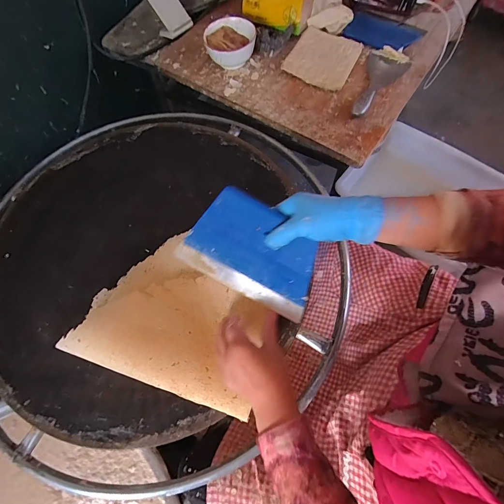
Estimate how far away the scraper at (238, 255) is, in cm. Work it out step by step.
Edge pixels: (188, 233), (308, 298)
Actual size ≈ 18.6 cm
Apparent size = sqrt((308 - 188)^2 + (298 - 233)^2) = 136 px
Focal length ≈ 300 px
Depth = focal length * actual size / apparent size = 300 * 18.6 / 136 = 41.0 cm
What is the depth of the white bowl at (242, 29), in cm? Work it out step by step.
Edge pixels: (230, 16), (230, 70)
Actual size ≈ 12.8 cm
Apparent size = 70 - 16 = 54 px
Depth = focal length * actual size / apparent size = 300 * 12.8 / 54 = 71.1 cm
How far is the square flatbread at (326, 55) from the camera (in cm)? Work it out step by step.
Edge pixels: (296, 43), (350, 72)
Actual size ≈ 14.6 cm
Apparent size = sqrt((350 - 296)^2 + (72 - 43)^2) = 61 px
Depth = focal length * actual size / apparent size = 300 * 14.6 / 61 = 71.8 cm
